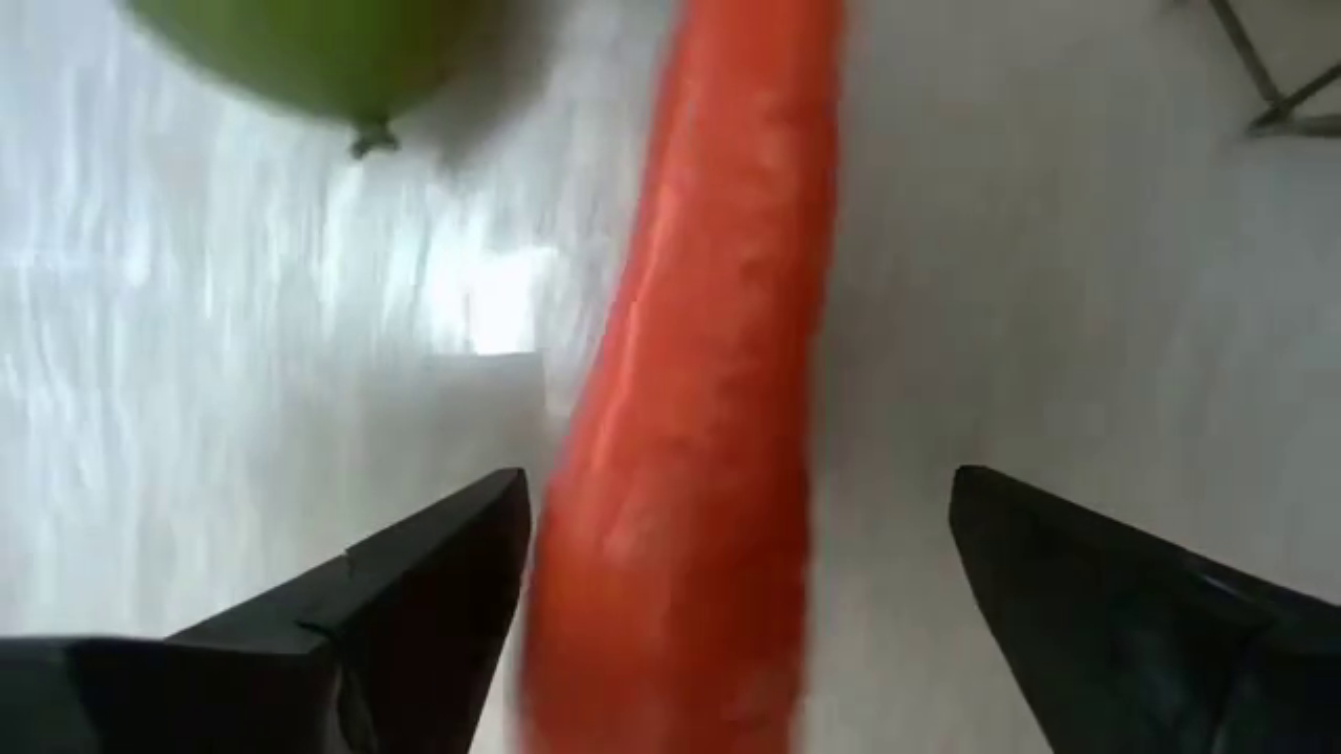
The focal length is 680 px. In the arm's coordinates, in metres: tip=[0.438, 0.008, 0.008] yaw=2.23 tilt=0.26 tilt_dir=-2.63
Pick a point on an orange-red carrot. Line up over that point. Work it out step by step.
Orange-red carrot: at (702, 357)
Where the gripper would land: (739, 501)
Gap right in the picture ≈ -0.006 m
Gap up in the picture ≈ 0.023 m
Picture right, in the arm's axes = (cos(yaw), sin(yaw)) = (cos(2.23), sin(2.23)) = (-0.612, 0.790)
Picture up, in the arm's axes = (-sin(yaw), cos(yaw)) = (-0.790, -0.612)
Move = gap right × picture right + gap up × picture up = -0.006 × (-0.612, 0.790) + 0.023 × (-0.790, -0.612) = (-0.014, -0.019) m
New position = tip + move = (0.438, 0.008) + (-0.014, -0.019) = (0.424, -0.011) m
Length of the move = √((-0.014)² + (-0.019)²) = 0.024 m
Already lined up (within 0.02 m)? 0.024 ≥ 0.02, so no
